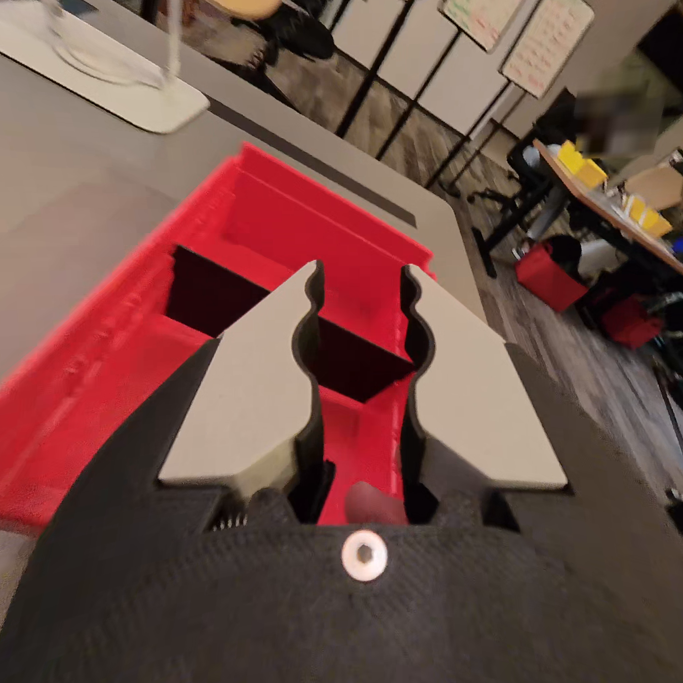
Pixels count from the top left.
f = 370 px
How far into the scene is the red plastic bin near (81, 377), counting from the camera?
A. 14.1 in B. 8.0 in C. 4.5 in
B
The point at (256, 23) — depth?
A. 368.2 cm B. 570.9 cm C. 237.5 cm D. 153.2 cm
D
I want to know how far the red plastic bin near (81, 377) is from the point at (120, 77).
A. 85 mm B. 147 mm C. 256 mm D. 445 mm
D
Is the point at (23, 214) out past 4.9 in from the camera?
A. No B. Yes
B
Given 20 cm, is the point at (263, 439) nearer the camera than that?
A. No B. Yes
B
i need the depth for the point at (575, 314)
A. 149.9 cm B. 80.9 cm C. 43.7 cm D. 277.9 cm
D
